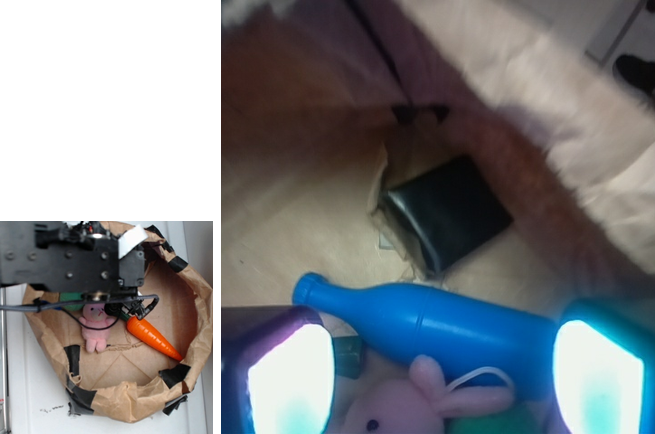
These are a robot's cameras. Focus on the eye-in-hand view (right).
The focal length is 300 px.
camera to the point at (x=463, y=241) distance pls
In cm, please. About 12.8 centimetres from the camera.
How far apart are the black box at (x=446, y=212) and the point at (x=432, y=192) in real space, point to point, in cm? The distance is about 1.1 centimetres.
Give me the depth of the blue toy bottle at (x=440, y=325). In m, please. Around 0.112 metres.
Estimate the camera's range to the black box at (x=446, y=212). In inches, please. The depth is 5.1 inches.
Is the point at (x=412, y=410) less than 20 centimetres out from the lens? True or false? true
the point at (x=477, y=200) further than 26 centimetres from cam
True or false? false
